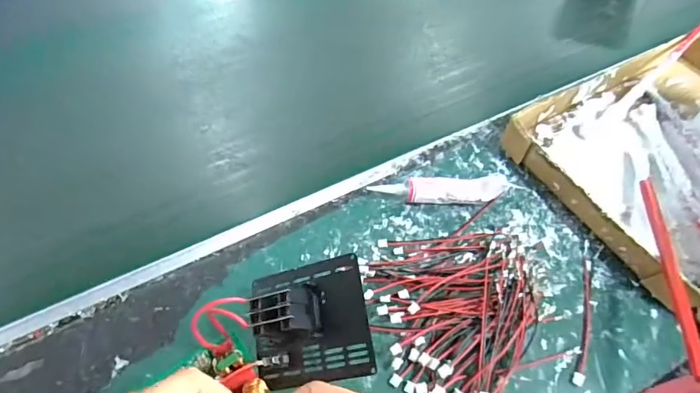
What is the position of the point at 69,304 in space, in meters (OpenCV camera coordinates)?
(-0.252, 0.097, 0.373)

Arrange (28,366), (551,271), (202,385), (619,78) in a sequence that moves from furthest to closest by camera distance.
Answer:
(619,78) → (551,271) → (28,366) → (202,385)

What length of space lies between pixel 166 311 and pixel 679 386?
910 mm

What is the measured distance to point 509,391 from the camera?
0.351 m

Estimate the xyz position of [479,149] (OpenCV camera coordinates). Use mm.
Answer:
(141, -52, 493)

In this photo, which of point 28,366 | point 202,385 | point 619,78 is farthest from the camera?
point 619,78

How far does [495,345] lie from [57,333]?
1.205 ft

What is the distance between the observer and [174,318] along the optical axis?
14.41 inches

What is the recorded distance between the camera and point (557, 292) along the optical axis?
40.3cm

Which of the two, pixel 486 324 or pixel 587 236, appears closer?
pixel 486 324

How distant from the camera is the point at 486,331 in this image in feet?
1.186

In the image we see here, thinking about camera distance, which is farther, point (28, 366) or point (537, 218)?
point (537, 218)

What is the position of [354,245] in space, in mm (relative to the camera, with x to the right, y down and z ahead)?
(3, 47, 415)

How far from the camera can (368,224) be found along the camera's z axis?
43.0 centimetres

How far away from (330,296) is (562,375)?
20.1 cm

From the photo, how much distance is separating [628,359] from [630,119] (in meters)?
0.287

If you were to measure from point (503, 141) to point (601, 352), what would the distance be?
22.9 centimetres

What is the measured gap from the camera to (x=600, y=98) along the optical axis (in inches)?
21.83

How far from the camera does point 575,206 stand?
445 mm

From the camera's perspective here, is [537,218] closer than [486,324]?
No

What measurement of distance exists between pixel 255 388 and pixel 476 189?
0.903 ft

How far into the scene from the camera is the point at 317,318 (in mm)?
329

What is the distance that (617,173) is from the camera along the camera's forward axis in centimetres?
48.5
